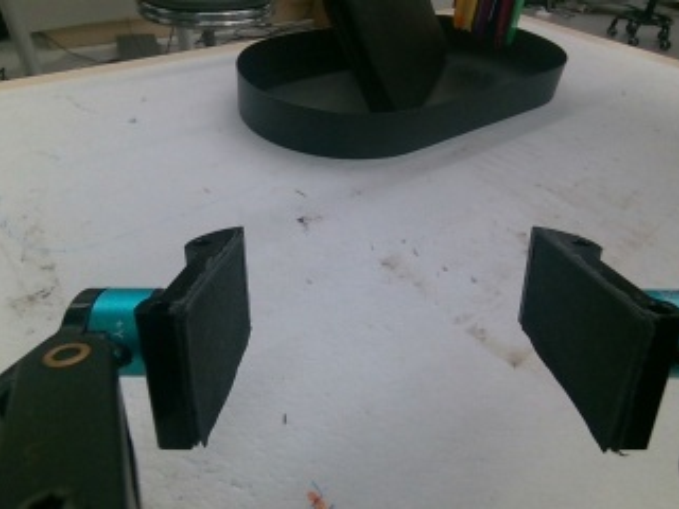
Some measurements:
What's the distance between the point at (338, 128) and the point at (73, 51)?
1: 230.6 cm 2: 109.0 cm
1
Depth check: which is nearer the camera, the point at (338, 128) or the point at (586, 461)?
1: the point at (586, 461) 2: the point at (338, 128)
1
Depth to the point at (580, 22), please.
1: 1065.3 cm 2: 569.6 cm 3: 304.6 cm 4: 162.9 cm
3
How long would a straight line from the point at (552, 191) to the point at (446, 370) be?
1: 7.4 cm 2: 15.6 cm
2
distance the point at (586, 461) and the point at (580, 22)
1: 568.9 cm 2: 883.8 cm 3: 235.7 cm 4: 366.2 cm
4
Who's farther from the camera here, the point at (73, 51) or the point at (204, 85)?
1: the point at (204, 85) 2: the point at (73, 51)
2
